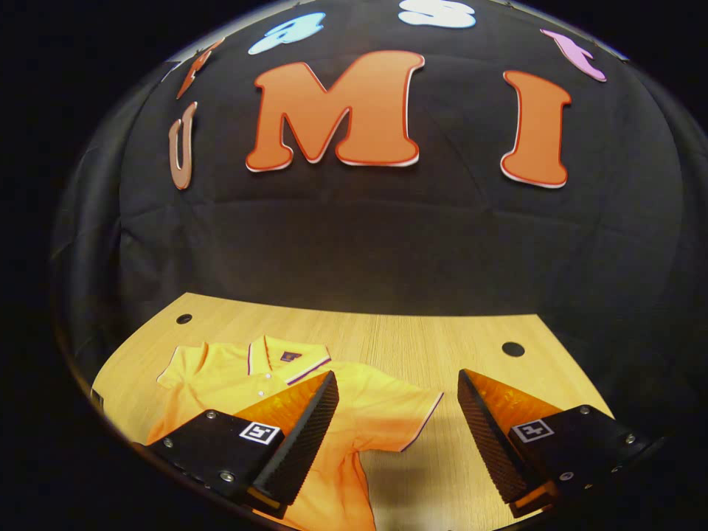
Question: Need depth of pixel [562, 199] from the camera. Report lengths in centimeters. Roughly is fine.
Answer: 33 centimeters

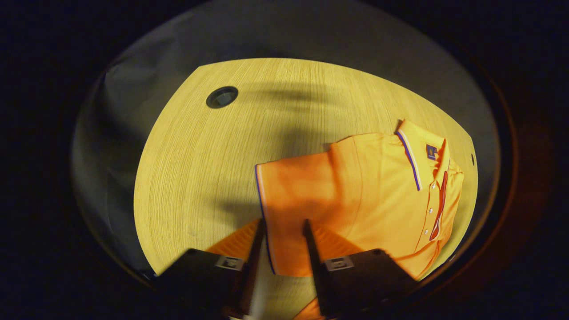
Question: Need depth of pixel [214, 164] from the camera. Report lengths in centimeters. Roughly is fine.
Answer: 16 centimeters

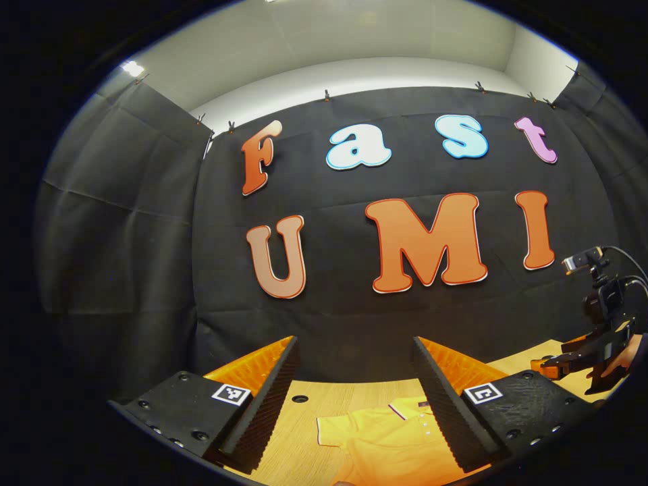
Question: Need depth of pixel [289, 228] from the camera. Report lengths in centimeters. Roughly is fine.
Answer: 81 centimeters

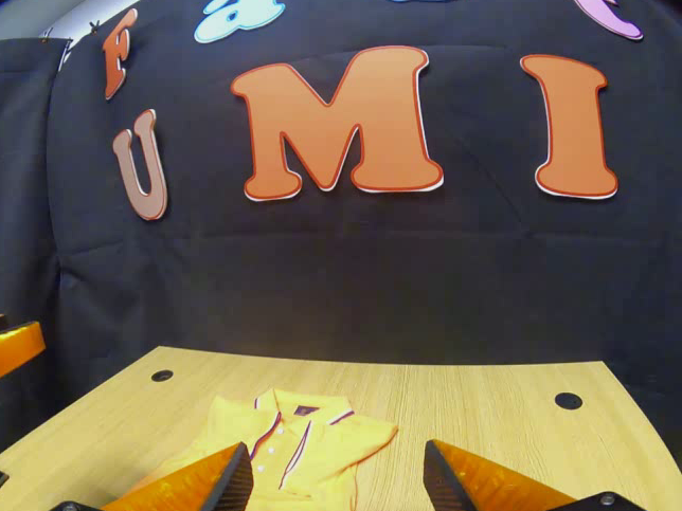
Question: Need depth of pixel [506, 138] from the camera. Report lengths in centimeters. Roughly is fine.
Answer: 47 centimeters

